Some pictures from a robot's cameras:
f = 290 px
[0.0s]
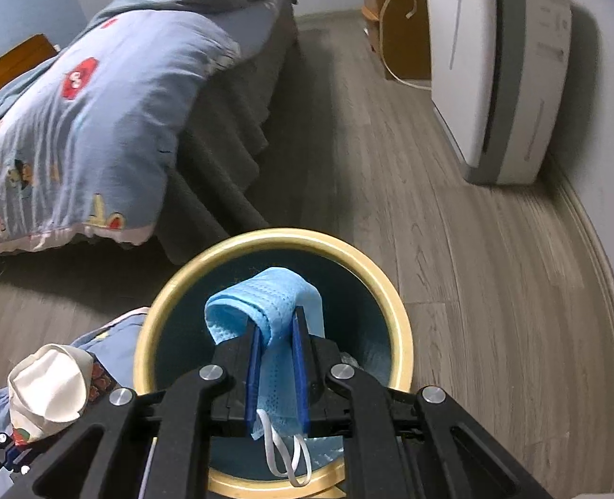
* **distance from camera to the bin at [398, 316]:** 23 centimetres
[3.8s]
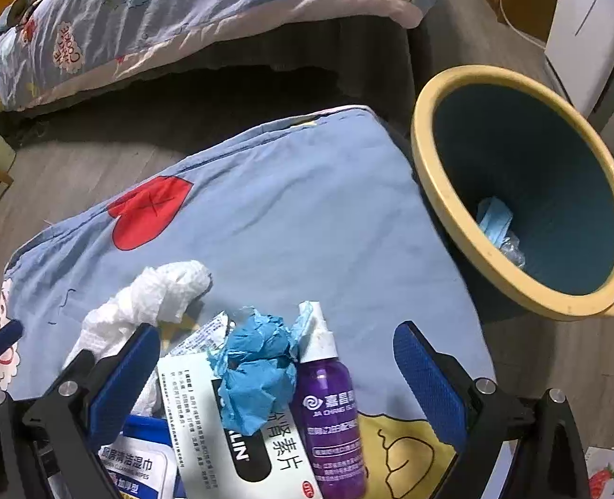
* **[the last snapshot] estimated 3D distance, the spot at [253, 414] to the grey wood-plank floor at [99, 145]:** 89 centimetres
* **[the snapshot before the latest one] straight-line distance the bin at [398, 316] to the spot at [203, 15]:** 55 centimetres
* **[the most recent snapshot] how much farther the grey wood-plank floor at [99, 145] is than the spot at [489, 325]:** 29 centimetres
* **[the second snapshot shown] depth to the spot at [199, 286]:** 20 centimetres
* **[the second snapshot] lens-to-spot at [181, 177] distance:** 24 centimetres
